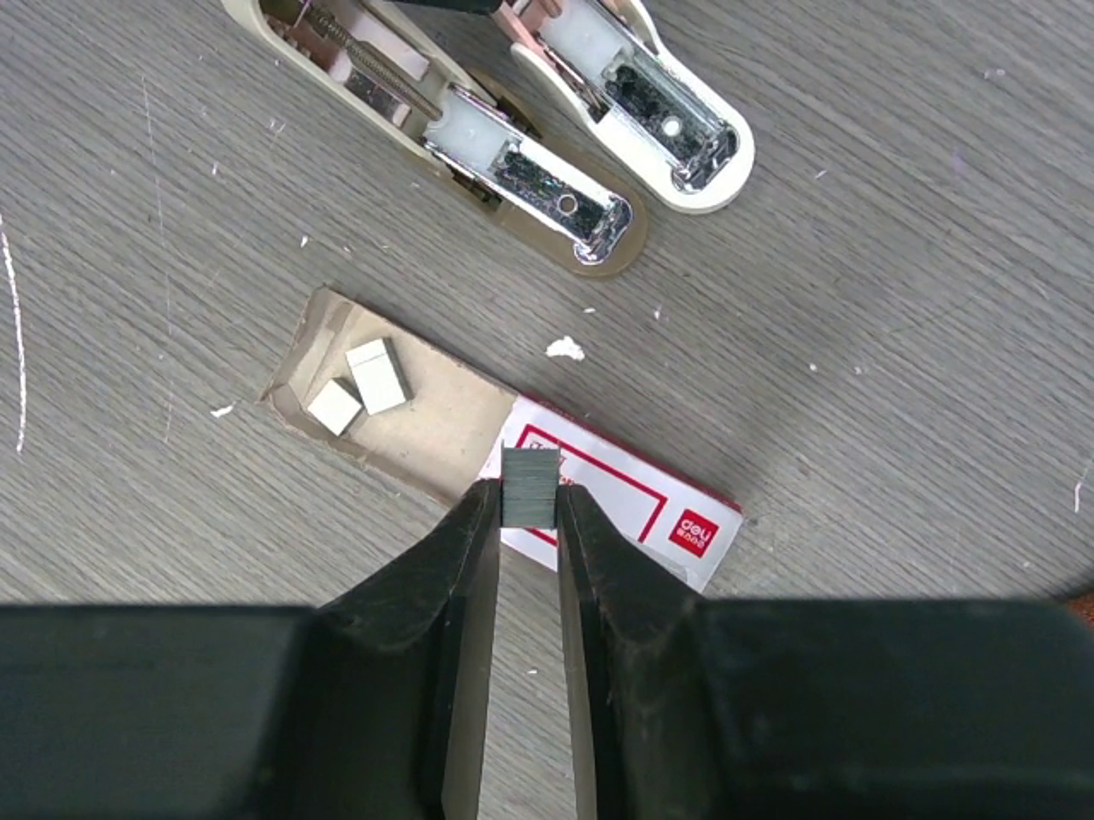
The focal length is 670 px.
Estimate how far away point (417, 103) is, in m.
0.161
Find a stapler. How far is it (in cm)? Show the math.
Position in the image: (465, 128)
Edge pixels: (409, 155), (471, 75)
Apparent size = √((471 - 409)² + (155 - 75)²) = 101 px
Physical size ≈ 2.4 cm
Depth = focal length · physical size / apparent size = 670 · 2.4 / 101 = 15.9 cm
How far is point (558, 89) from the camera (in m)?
0.168
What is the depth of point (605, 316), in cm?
18.8
